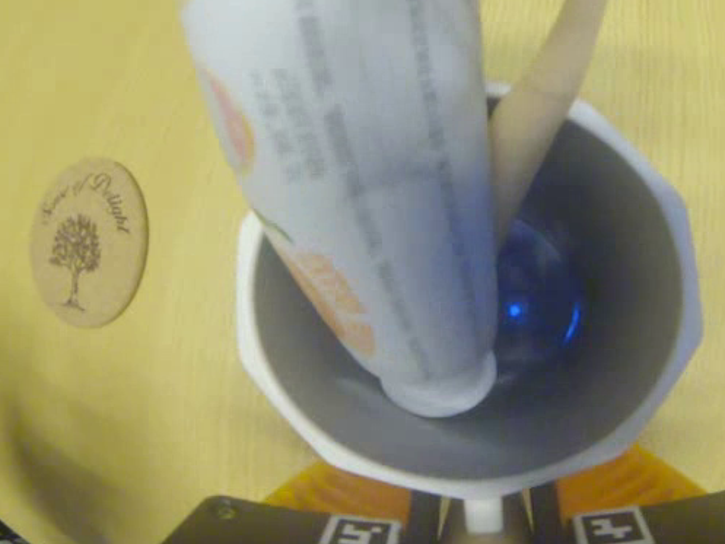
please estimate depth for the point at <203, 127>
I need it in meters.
It's 0.203 meters away.
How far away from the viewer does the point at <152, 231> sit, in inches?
8.1 inches, roughly.
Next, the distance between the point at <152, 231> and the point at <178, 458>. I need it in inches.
Looks like 4.7 inches.
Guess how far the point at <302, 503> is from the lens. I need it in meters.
0.095 meters from the camera.
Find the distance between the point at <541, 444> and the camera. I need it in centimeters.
8.3 centimeters, roughly.
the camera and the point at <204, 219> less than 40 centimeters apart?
yes
